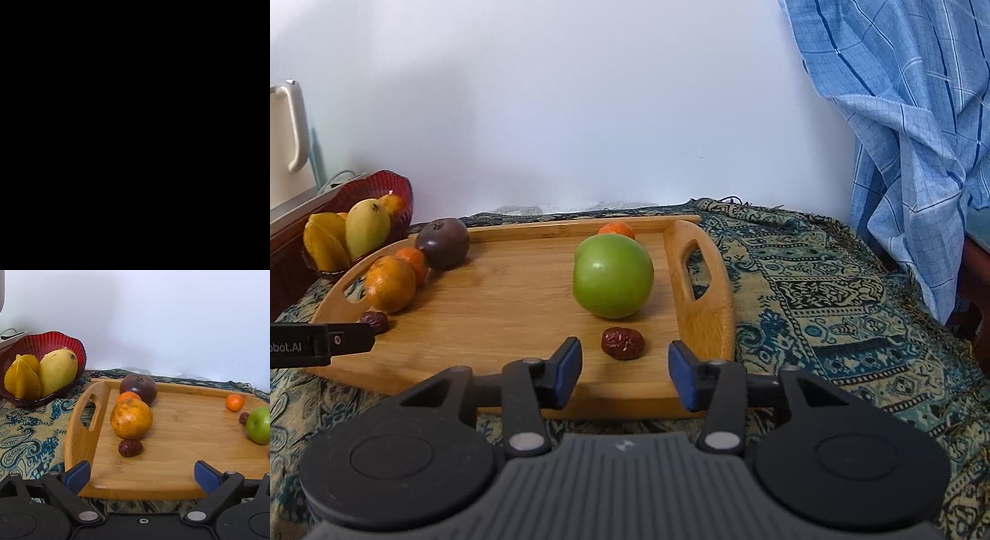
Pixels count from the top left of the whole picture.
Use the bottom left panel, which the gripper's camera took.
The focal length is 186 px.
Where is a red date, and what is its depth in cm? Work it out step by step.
Position in the image: (130, 447)
Endpoints: (118, 448), (143, 448)
Size in the image = 143 − 118 = 25 px
Physical size ≈ 2.9 cm
Depth = focal length × physical size ÷ size in the image = 186 × 2.9 ÷ 25 = 21.6 cm
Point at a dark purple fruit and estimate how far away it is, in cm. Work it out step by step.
Position in the image: (138, 389)
Endpoints: (122, 380), (156, 394)
Size in the image = √((156 − 122)² + (394 − 380)²) = 37 px
Physical size ≈ 6.2 cm
Depth = focal length × physical size ÷ size in the image = 186 × 6.2 ÷ 37 = 31.2 cm
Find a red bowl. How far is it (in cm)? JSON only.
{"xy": [45, 343], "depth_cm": 38.7}
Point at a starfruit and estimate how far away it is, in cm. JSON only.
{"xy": [22, 380], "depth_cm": 26.3}
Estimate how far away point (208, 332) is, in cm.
51.2
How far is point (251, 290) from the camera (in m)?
0.418
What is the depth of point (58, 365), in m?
0.298
